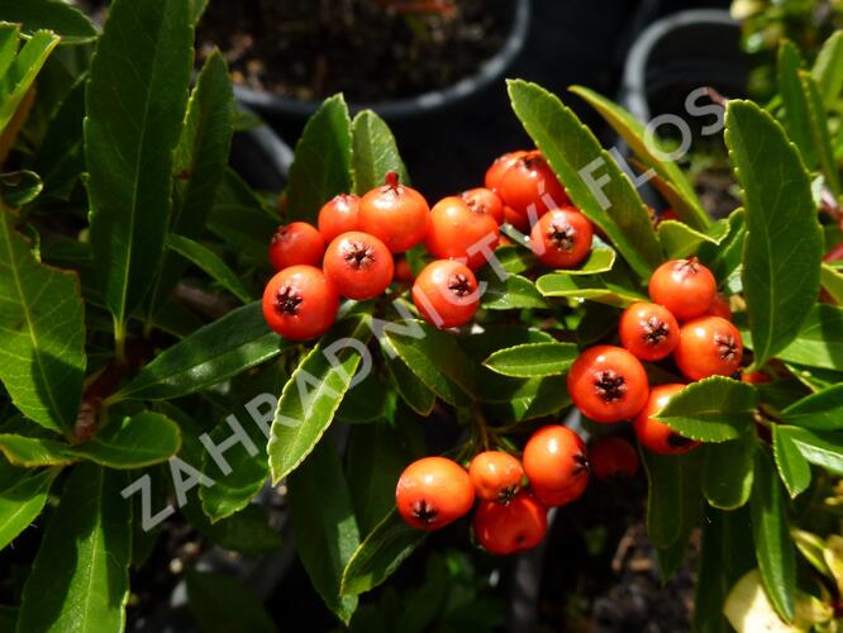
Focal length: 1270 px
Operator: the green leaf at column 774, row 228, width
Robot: 0.9 cm.
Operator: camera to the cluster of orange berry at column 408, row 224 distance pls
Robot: 15.0 cm.
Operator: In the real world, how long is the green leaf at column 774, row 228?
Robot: 2.9 cm.
